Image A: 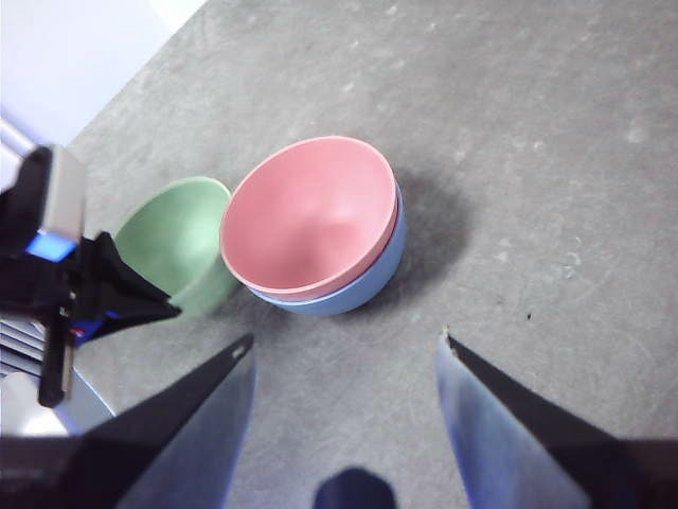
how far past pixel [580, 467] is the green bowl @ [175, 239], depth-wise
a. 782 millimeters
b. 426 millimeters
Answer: b
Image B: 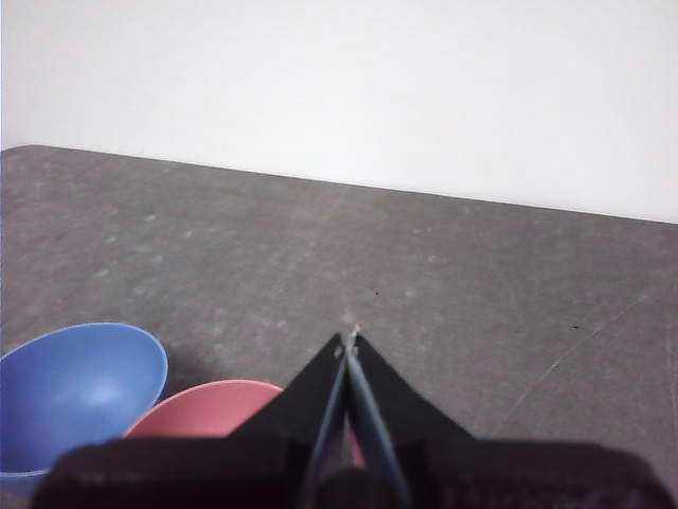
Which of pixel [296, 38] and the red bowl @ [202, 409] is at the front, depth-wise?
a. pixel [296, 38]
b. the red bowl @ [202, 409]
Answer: b
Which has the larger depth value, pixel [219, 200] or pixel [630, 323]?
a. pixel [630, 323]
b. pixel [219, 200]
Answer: b
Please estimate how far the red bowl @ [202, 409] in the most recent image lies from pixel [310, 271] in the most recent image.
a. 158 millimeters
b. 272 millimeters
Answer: b
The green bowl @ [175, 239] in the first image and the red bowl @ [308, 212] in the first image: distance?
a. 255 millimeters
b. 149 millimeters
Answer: b
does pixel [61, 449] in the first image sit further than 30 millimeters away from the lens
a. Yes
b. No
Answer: a
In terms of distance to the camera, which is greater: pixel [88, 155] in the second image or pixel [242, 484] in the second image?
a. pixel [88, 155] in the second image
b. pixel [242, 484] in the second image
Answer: a
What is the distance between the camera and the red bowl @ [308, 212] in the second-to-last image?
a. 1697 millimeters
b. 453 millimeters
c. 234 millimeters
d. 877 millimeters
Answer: b
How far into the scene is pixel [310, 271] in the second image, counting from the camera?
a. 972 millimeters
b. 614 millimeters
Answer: b
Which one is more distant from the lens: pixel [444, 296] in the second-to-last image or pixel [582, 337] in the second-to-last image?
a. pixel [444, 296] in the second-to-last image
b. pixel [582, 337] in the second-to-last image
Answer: a
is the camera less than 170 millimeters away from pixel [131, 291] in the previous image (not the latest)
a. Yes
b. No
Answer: b
